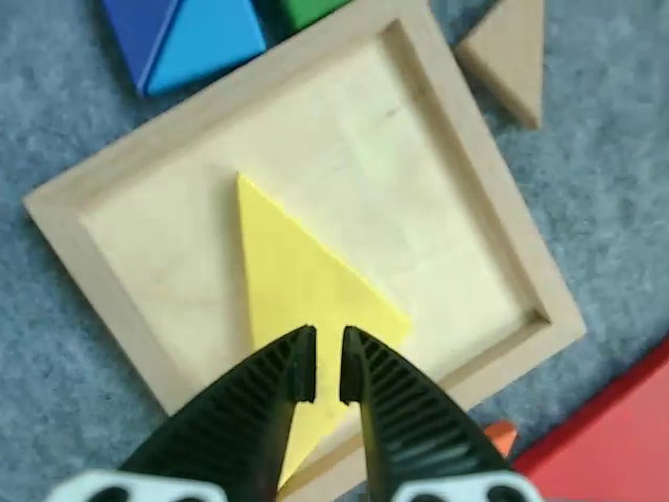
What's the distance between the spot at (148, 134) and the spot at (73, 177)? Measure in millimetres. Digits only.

22

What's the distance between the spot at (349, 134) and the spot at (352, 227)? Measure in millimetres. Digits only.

28

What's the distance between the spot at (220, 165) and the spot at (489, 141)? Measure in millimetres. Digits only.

78

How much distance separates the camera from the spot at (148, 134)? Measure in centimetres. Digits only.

12.6

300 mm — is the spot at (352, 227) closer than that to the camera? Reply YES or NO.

YES

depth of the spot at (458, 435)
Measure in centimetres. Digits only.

8.5

